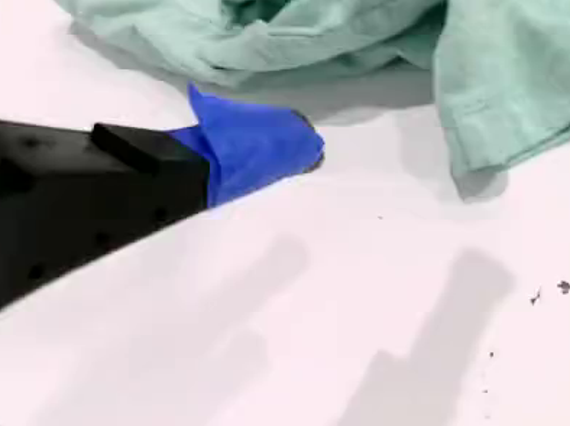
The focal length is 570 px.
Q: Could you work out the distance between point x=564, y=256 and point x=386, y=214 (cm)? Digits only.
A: 5.1
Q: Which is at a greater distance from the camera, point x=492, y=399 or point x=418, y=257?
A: point x=418, y=257
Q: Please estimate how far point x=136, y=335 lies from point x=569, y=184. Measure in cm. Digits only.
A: 13.6
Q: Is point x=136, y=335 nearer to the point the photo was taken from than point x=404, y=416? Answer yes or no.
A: No.
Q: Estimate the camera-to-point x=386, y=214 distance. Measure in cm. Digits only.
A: 16.5
